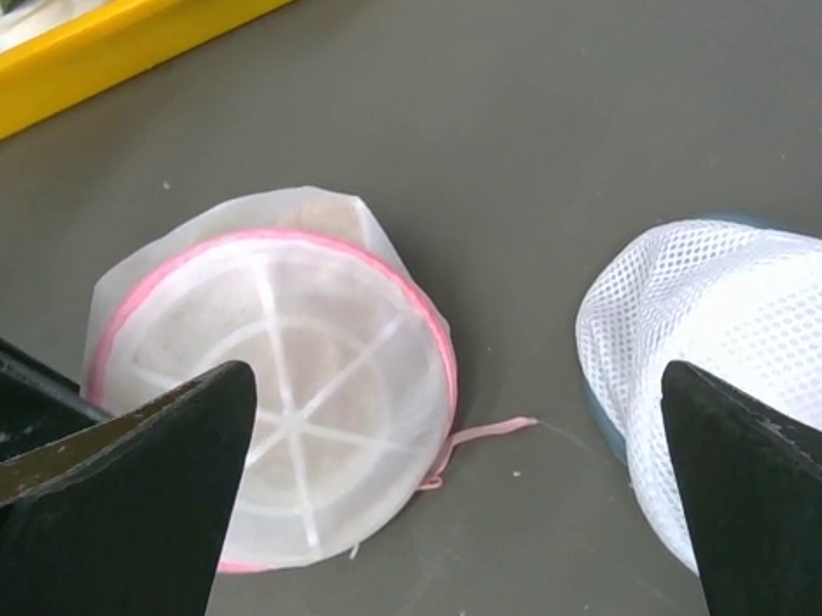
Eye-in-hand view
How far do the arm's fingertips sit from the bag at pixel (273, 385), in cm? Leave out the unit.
17.2
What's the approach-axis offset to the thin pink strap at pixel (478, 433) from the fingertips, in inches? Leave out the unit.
3.5
